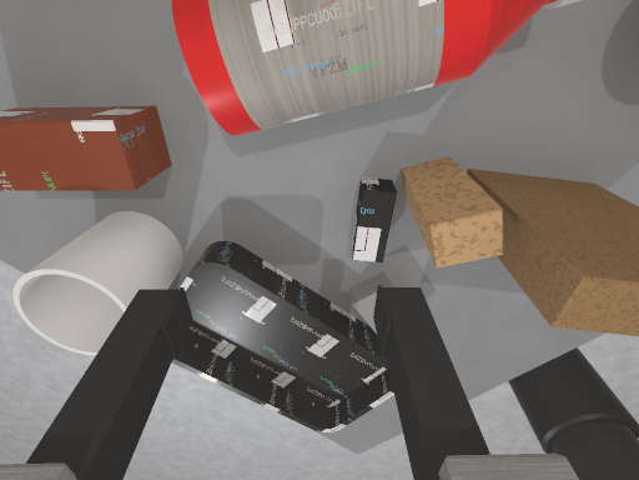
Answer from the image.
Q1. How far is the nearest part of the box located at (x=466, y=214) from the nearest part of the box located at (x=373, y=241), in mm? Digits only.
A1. 7

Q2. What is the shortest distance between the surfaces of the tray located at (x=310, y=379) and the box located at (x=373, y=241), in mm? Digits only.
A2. 56

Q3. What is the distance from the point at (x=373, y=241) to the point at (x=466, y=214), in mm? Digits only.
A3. 78

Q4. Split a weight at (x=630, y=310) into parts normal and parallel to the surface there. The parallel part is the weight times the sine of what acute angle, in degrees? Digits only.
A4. 0

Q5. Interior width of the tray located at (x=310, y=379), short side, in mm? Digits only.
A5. 110

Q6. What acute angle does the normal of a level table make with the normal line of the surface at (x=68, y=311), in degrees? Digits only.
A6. 89

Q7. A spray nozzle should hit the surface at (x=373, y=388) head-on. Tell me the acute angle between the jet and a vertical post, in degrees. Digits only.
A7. 89

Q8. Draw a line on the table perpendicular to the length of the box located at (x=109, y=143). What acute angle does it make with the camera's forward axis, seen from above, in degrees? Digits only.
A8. 1

